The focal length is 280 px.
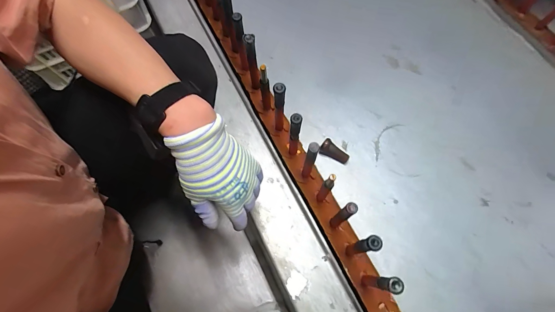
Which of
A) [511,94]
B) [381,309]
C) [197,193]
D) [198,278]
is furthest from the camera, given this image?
[511,94]

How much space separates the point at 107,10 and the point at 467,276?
25.67 inches

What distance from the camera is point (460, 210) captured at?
512mm

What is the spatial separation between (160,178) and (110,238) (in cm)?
31.6

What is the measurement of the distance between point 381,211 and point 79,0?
1.754ft

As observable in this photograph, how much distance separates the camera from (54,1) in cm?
29.4

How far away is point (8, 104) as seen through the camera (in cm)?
23.3

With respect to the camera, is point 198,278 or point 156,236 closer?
point 198,278

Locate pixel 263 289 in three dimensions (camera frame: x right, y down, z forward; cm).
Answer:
(-3.2, 29.8, 63.0)

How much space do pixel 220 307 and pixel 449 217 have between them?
500mm

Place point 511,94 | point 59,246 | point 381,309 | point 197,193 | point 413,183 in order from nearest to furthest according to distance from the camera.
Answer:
point 59,246, point 197,193, point 381,309, point 413,183, point 511,94

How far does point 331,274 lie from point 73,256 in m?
0.374

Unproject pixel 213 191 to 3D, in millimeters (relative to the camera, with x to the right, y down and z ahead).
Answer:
(-75, 42, 334)

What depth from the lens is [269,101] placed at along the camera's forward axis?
556 mm

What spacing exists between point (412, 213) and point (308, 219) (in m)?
0.191

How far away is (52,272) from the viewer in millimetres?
250

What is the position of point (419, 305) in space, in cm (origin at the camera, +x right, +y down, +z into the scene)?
(24.1, 25.5, 48.0)

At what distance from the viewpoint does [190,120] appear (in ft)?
0.999

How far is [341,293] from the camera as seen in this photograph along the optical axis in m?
0.474

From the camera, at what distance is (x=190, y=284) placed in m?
0.627

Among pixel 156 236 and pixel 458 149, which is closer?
pixel 458 149

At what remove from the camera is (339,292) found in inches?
18.69

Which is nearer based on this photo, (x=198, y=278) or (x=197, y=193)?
(x=197, y=193)
